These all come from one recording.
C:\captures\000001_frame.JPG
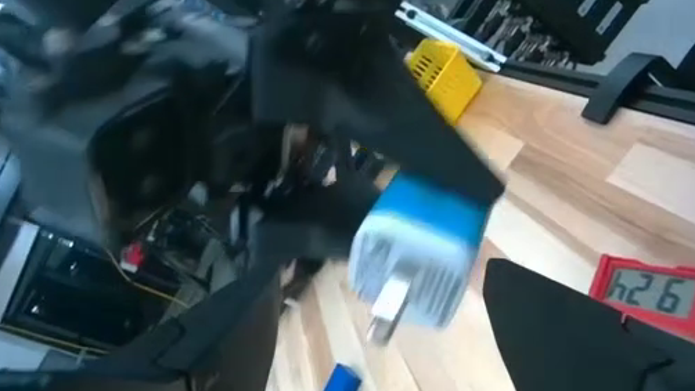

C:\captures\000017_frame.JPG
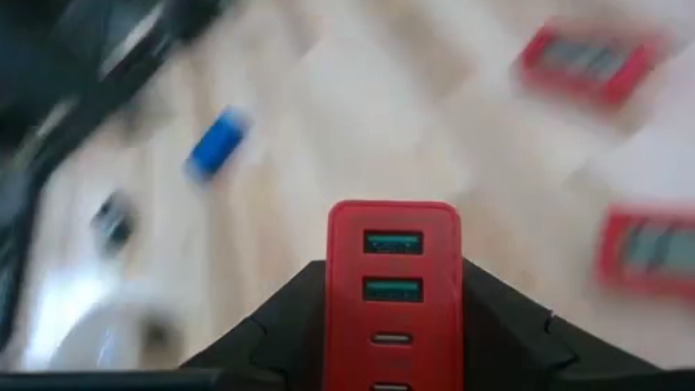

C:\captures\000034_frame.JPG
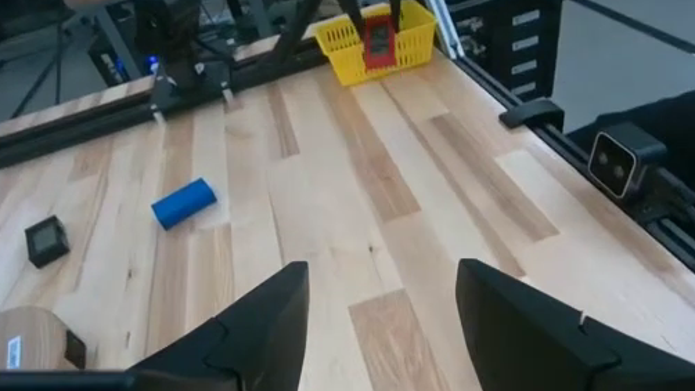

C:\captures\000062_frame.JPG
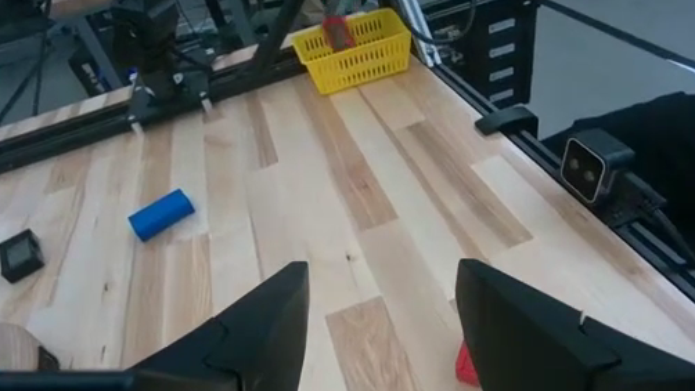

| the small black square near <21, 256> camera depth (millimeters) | 462 |
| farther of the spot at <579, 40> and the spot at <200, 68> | spot at <579, 40> |
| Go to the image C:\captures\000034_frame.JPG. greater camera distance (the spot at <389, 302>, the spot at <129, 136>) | spot at <129, 136> |
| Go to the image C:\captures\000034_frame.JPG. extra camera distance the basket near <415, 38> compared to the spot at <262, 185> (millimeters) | 105 |
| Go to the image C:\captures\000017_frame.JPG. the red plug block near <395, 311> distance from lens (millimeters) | 85 |
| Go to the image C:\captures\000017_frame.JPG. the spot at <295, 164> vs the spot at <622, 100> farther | spot at <295, 164> |
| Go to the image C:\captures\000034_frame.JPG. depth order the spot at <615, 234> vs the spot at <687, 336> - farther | spot at <615, 234> |
